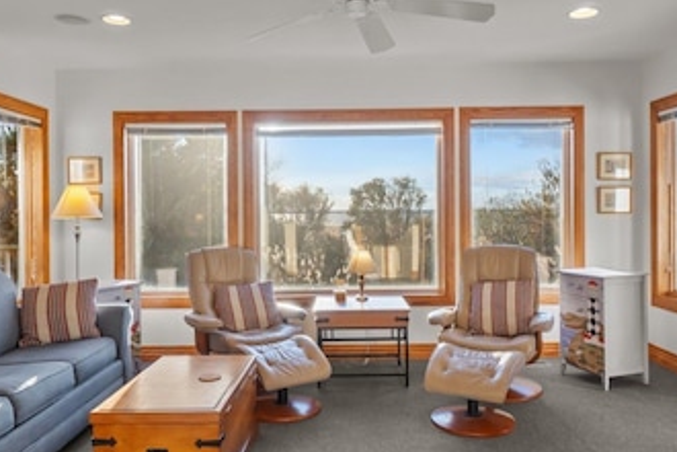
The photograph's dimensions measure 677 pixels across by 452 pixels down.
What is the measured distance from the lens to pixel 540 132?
5.39 m

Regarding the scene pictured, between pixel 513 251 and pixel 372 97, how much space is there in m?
1.84

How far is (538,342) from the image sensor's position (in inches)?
160

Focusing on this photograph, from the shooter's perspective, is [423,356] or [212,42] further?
[423,356]

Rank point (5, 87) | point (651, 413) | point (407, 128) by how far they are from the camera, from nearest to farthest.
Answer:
point (651, 413), point (5, 87), point (407, 128)

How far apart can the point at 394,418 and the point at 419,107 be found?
8.96ft

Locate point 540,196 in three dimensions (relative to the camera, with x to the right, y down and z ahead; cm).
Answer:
(180, -27, 540)

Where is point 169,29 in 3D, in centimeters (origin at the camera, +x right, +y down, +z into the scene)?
(-118, -137, 420)

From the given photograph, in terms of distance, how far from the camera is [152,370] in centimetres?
326

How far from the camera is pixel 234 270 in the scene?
4523 millimetres

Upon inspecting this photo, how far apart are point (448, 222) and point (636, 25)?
209cm

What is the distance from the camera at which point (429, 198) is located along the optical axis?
543 cm

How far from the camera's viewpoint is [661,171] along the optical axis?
16.5 feet

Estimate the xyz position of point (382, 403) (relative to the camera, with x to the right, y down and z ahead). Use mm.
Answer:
(296, 1191, 4068)

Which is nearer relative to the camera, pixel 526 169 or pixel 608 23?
pixel 608 23

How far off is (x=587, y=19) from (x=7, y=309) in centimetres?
421

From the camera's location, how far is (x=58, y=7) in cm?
372

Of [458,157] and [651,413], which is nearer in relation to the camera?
[651,413]

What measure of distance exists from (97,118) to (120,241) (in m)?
1.11

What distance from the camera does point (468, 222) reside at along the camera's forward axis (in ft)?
17.5

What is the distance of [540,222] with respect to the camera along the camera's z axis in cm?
540

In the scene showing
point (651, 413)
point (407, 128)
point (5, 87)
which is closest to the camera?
point (651, 413)

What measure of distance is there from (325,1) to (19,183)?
3022 millimetres
